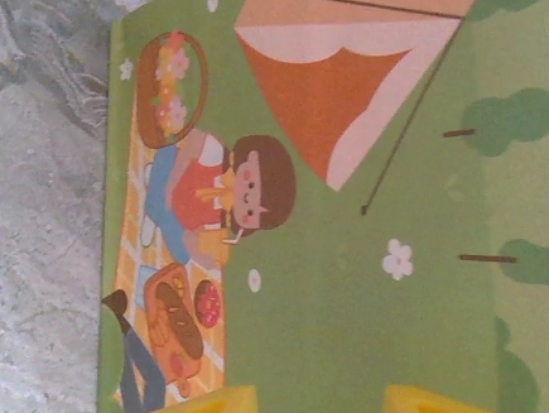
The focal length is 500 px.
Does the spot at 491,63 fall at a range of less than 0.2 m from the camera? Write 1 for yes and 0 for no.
1
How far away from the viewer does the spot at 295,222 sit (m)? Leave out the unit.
0.143
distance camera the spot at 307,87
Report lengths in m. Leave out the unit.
0.142
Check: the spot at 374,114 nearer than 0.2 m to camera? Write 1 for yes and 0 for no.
1
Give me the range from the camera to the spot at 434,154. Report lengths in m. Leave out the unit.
0.115
